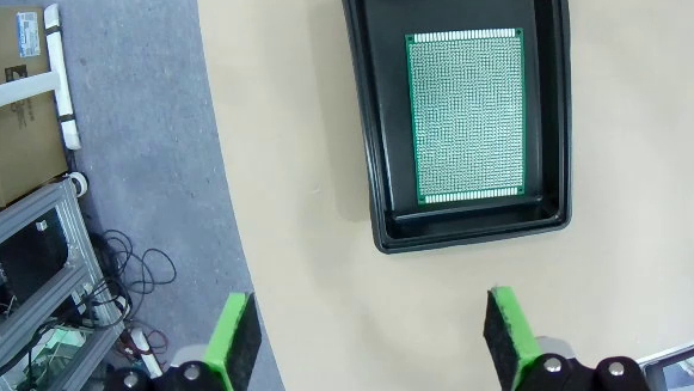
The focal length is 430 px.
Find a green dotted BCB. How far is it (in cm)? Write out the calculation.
Pixel: (467, 117)
Opposite edges: (463, 31), (476, 199)
Span in pixels = sqrt((476 - 463)**2 + (199 - 31)**2) = 169 px
Physical span ~ 12.0 cm
Depth = focal length * physical span / span in pixels = 430 * 12.0 / 169 = 30.5 cm
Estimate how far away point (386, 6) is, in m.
0.265
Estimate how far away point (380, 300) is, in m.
0.340
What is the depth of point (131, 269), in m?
1.367
